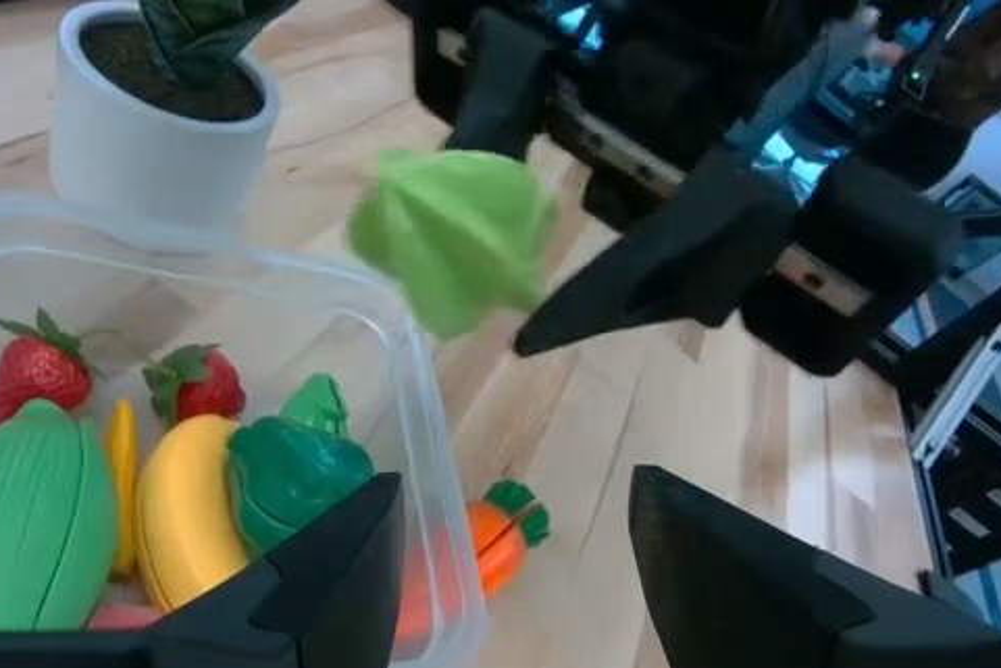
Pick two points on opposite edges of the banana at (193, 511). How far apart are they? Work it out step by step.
True size: about 3.0 cm
Endpoints: (139, 515), (230, 510)
Size in pixels = sqrt((230 - 139)^2 + (515 - 510)^2) = 91 px
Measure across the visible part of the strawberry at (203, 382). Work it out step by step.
True size: about 3.4 cm
Endpoints: (151, 398), (235, 373)
Size in pixels = sqrt((235 - 151)^2 + (398 - 373)^2) = 88 px
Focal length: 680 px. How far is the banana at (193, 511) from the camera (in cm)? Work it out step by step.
Distance = focal length * true size / size in pixels = 680 * 3.0 / 91 = 22.4 cm
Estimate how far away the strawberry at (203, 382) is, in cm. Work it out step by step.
Distance = focal length * true size / size in pixels = 680 * 3.4 / 88 = 26.3 cm
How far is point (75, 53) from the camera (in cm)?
27.5
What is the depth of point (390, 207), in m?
0.155
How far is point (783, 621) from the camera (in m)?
0.065
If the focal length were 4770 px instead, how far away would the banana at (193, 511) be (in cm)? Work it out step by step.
Distance = focal length * true size / size in pixels = 4770 * 3.0 / 91 = 157.3 cm
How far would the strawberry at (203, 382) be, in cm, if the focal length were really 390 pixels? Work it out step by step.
Distance = focal length * true size / size in pixels = 390 * 3.4 / 88 = 15.1 cm
